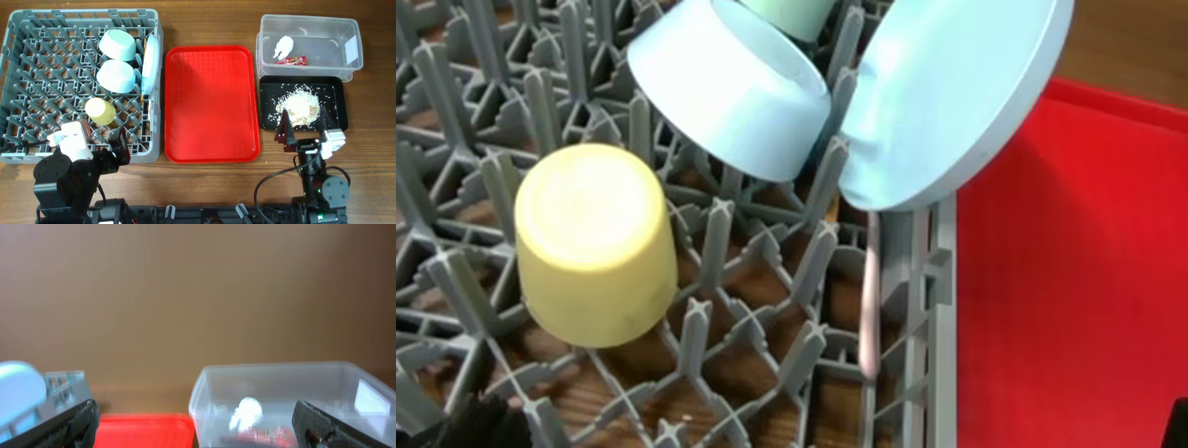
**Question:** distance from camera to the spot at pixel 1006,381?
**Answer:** 0.392 m.

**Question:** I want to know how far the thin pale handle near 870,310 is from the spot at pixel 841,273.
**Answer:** 0.048 m.

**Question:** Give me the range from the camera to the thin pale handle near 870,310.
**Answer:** 0.367 m.

